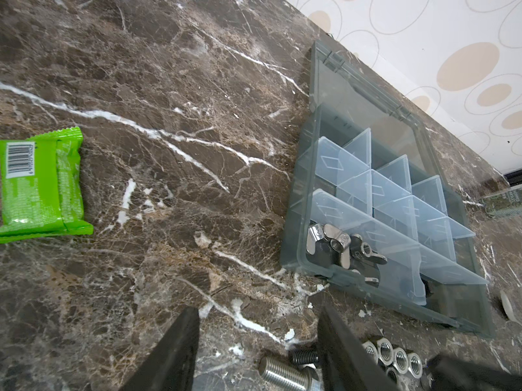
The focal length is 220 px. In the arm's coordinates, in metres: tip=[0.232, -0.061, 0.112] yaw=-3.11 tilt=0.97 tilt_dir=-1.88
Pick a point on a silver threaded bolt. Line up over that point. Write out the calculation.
Silver threaded bolt: at (278, 373)
Spot straight below the gripper: (198, 312)
Gap right in the picture ≈ 0.067 m
Gap up in the picture ≈ -0.044 m
Picture right, in the arm's axes = (cos(yaw), sin(yaw)) = (cos(-3.11), sin(-3.11)) = (-1.000, -0.032)
Picture up, in the arm's axes = (-sin(yaw), cos(yaw)) = (0.032, -1.000)
Move = gap right × picture right + gap up × picture up = 0.067 × (-1.000, -0.032) + (-0.044) × (0.032, -1.000) = (-0.068, 0.042) m
Target = tip + move = (0.232, -0.061) + (-0.068, 0.042) = (0.164, -0.019) m
Distance to move = √((-0.068)² + 0.042²) = 0.080 m
Lined up before the move (within 0.02 m)? 0.080 ≥ 0.02, so no
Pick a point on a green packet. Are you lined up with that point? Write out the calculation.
Green packet: at (41, 194)
Spot straight below the gripper: (198, 312)
Gap right in the picture ≈ -0.117 m
Gap up in the picture ≈ 0.069 m
Picture right, in the arm's axes = (cos(yaw), sin(yaw)) = (cos(-3.11), sin(-3.11)) = (-1.000, -0.032)
Picture up, in the arm's axes = (-sin(yaw), cos(yaw)) = (0.032, -1.000)
Move = gap right × picture right + gap up × picture up = -0.117 × (-1.000, -0.032) + 0.069 × (0.032, -1.000) = (0.119, -0.065) m
Target = tip + move = (0.232, -0.061) + (0.119, -0.065) = (0.351, -0.126) m
Distance to move = √(0.119² + (-0.065)²) = 0.136 m
Lined up (within 0.02 m)? 0.136 ≥ 0.02, so no
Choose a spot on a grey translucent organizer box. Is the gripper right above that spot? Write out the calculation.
Grey translucent organizer box: at (369, 186)
Spot straight below the gripper: (198, 312)
Gap right in the picture ≈ 0.168 m
Gap up in the picture ≈ 0.117 m
Picture right, in the arm's axes = (cos(yaw), sin(yaw)) = (cos(-3.11), sin(-3.11)) = (-1.000, -0.032)
Picture up, in the arm's axes = (-sin(yaw), cos(yaw)) = (0.032, -1.000)
Move = gap right × picture right + gap up × picture up = 0.168 × (-1.000, -0.032) + 0.117 × (0.032, -1.000) = (-0.164, -0.122) m
Target = tip + move = (0.232, -0.061) + (-0.164, -0.122) = (0.068, -0.183) m
Distance to move = √((-0.164)² + (-0.122)²) = 0.204 m
Lined up (within 0.02 m)? 0.204 ≥ 0.02, so no
